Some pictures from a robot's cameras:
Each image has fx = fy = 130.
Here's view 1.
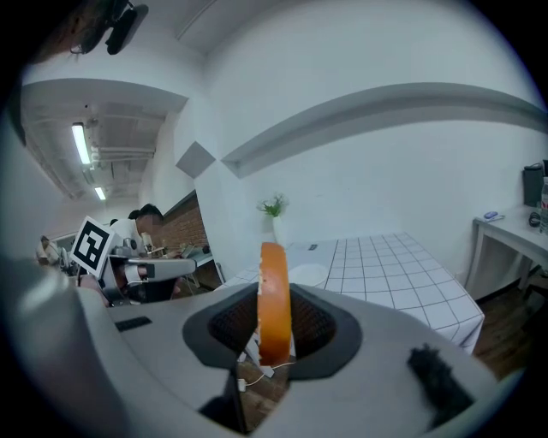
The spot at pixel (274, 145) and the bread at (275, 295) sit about 868 mm from each other.
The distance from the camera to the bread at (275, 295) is 88 mm.
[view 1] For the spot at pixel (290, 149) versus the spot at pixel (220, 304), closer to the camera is the spot at pixel (220, 304).
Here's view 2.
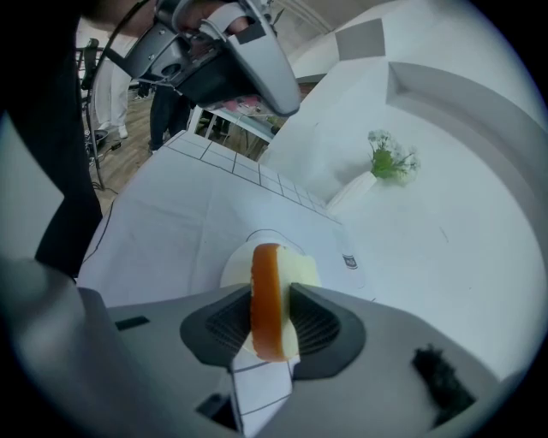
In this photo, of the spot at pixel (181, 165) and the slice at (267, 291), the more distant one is the spot at pixel (181, 165).
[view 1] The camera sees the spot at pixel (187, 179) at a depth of 1221 mm.
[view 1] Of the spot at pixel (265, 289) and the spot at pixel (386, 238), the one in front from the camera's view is the spot at pixel (265, 289).
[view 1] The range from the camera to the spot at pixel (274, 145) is 779 mm.
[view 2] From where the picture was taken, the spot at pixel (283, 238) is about 229 mm away.
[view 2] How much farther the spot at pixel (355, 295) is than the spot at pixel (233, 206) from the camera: 54 mm.
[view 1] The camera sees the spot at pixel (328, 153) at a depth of 632 mm.
